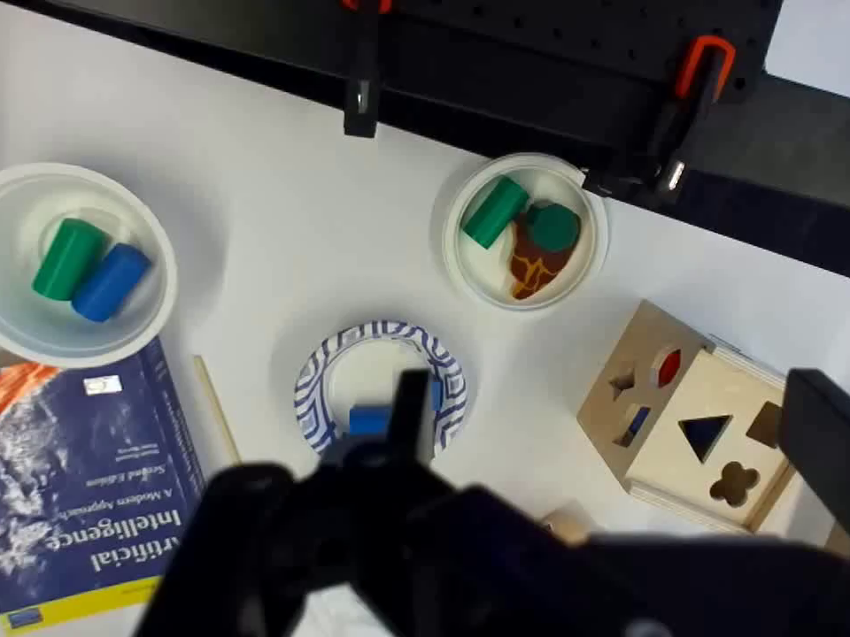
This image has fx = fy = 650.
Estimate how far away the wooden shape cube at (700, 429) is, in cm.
54.0
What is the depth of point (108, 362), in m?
0.51
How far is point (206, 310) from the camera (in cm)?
57.0
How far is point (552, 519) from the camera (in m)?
0.69
